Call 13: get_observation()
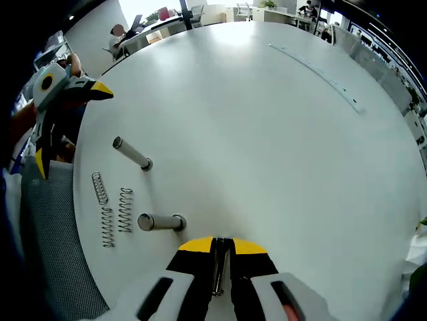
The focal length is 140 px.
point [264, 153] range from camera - 15 centimeters.
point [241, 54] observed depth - 23 centimeters.
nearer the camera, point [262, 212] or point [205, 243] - Point [205, 243].
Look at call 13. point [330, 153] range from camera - 14 centimeters.
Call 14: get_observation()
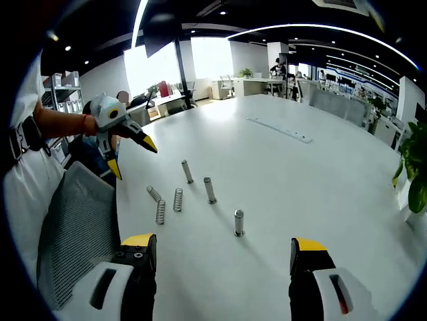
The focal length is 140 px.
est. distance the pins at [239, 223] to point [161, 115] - 373 centimeters.
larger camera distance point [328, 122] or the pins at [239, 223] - Point [328, 122].
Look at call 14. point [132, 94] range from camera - 306 centimeters.
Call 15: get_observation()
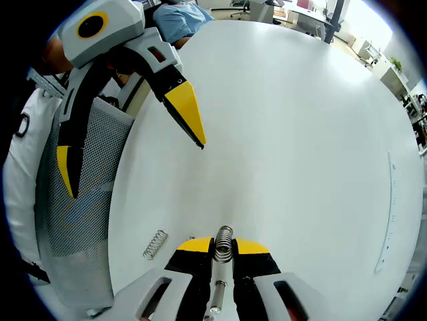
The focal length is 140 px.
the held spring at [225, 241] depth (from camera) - 10 centimeters.
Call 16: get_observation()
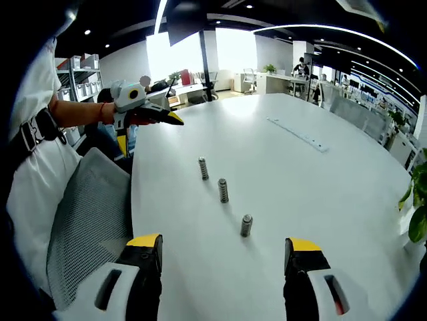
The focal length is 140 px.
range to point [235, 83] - 416 centimeters.
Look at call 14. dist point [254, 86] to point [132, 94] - 357 centimeters.
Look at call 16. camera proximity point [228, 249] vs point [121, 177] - Point [228, 249].
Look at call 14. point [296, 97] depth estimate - 345 centimeters.
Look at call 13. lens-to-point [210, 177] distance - 14 centimeters.
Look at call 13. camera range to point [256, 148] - 15 centimeters.
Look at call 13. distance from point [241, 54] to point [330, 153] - 27 centimeters.
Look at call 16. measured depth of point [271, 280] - 16 centimeters.
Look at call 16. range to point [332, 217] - 22 centimeters.
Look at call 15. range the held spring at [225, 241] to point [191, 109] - 11 centimeters.
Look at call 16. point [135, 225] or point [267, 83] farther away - Point [267, 83].
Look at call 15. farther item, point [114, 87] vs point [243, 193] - Point [114, 87].
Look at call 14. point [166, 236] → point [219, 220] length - 10 centimeters.
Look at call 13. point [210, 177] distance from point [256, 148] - 6 centimeters.
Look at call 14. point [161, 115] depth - 323 centimeters.
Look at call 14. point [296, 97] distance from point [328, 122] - 394 centimeters.
